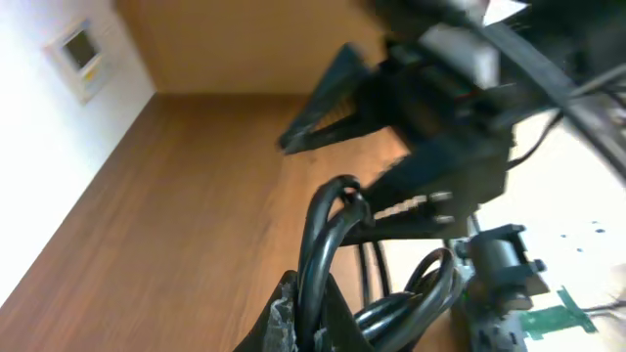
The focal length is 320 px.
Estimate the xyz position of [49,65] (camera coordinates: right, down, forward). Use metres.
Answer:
(-0.500, -0.211, 0.594)

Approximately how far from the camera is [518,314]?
441 mm

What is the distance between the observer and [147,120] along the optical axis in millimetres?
841

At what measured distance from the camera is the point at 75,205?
2.167ft

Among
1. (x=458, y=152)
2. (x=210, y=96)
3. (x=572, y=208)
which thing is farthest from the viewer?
(x=210, y=96)

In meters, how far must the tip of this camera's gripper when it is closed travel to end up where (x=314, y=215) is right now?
0.022

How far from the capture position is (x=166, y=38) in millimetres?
812

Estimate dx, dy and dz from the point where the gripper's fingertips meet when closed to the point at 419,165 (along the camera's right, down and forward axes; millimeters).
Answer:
(46, -38, 40)

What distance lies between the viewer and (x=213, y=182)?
682mm

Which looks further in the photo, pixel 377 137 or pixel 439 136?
pixel 377 137

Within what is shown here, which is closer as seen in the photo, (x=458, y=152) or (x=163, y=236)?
(x=458, y=152)

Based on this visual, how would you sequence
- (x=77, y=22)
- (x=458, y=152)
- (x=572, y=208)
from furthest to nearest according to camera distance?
(x=77, y=22) > (x=572, y=208) > (x=458, y=152)

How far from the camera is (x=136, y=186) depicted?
68.7 cm

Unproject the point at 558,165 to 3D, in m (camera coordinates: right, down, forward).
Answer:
(0.514, -0.023, 0.659)

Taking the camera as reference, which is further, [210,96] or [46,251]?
[210,96]

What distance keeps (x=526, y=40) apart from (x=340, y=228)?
14.0 cm

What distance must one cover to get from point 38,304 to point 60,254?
0.092m

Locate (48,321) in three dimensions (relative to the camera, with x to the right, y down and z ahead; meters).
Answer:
(-0.425, 0.232, 0.504)

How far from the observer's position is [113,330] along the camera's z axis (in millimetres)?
490

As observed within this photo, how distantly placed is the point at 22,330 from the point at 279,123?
2.002ft

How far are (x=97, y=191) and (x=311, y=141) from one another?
66.3 centimetres

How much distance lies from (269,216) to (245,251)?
83 millimetres

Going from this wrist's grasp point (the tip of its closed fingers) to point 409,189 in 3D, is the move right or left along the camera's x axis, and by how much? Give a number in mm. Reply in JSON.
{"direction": "right", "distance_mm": 42}

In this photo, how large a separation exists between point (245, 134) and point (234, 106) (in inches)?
5.07

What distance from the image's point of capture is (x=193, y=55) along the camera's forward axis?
839mm

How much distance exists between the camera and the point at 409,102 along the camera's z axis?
161 mm

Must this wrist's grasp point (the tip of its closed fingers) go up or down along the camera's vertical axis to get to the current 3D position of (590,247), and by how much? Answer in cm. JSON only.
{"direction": "down", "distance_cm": 4.0}
